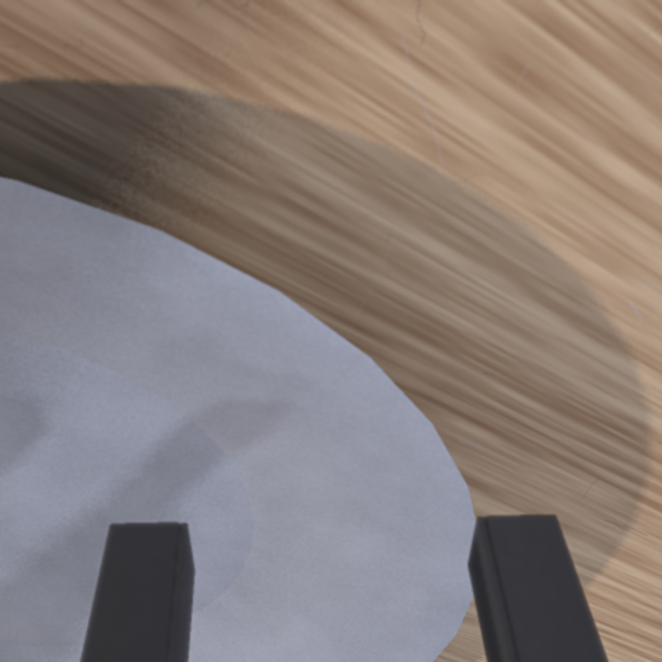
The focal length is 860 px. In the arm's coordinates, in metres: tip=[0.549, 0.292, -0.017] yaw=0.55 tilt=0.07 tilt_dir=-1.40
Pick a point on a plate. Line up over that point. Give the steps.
Plate: pixel (19, 417)
Going straight down, the gripper lands at: (320, 208)
Error right in the picture ≈ -0.067 m
Error up in the picture ≈ -0.054 m
Picture right, in the arm's axes = (cos(yaw), sin(yaw)) = (cos(0.55), sin(0.55)) = (0.853, 0.523)
Picture up, in the arm's axes = (-sin(yaw), cos(yaw)) = (-0.523, 0.853)
Move = error right × picture right + error up × picture up = -0.067 × (0.853, 0.523) + (-0.054) × (-0.523, 0.853) = (-0.029, -0.081) m
Target = tip + move = (0.549, 0.292) + (-0.029, -0.081) = (0.520, 0.211) m
Distance to move = √((-0.029)² + (-0.081)²) = 0.086 m
Lined up to begin with (within 0.02 m)? 0.086 ≥ 0.02, so no
